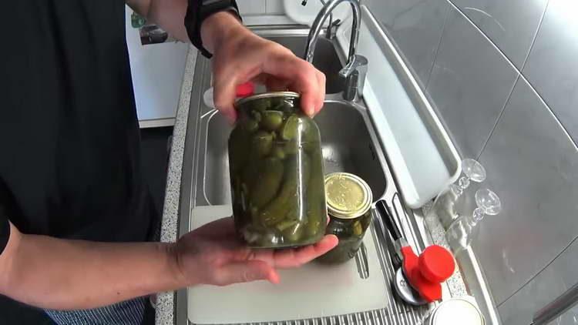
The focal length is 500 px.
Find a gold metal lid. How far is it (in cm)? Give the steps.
Location: (267, 95)
Endpoints: (235, 102), (298, 94)
Apparent size = sqrt((298 - 235)**2 + (102 - 94)**2) = 64 px
Actual size ~ 7.4 cm
Depth = focal length * actual size / apparent size = 500 * 7.4 / 64 = 57.8 cm
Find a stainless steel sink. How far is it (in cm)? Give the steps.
Location: (335, 149)
Endpoints: (204, 160), (374, 143)
Apparent size = sqrt((374 - 204)**2 + (160 - 143)**2) = 171 px
Actual size ~ 37.7 cm
Depth = focal length * actual size / apparent size = 500 * 37.7 / 171 = 110.2 cm
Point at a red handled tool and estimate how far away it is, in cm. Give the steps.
Location: (418, 266)
Endpoints: (378, 201), (438, 299)
Apparent size = sqrt((438 - 378)**2 + (299 - 201)**2) = 115 px
Actual size ~ 16.8 cm
Depth = focal length * actual size / apparent size = 500 * 16.8 / 115 = 73.0 cm
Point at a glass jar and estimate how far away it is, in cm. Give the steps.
Location: (277, 173)
Endpoints: (269, 93), (284, 246)
Apparent size = sqrt((284 - 269)**2 + (246 - 93)**2) = 154 px
Actual size ~ 17.2 cm
Depth = focal length * actual size / apparent size = 500 * 17.2 / 154 = 55.8 cm
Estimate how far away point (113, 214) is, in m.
0.901
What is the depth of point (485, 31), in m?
0.803
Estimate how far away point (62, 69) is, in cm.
72.8
